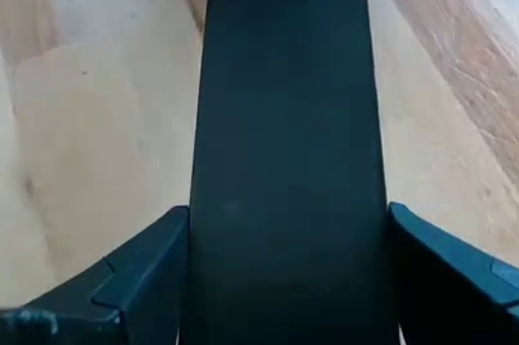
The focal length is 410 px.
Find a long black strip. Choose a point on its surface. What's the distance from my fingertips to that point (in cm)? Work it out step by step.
Where the fingertips would meet: pixel (286, 226), depth: about 10.9 cm
Long black strip: pixel (288, 309), depth: about 8.8 cm
Forward = object depth - fingertip depth = 8.8 - 10.9 = -2.1 cm
Right of the fingertips: about -0.2 cm
Down from the fingertips: about 1.4 cm
Distance = sqrt(forward^2 + right^2 + down^2) = sqrt((-2.1)^2 + (-0.2)^2 + 1.4^2) = 2.5 cm
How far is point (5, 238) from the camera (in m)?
0.166
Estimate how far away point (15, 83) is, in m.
0.189
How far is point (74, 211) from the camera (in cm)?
16.7
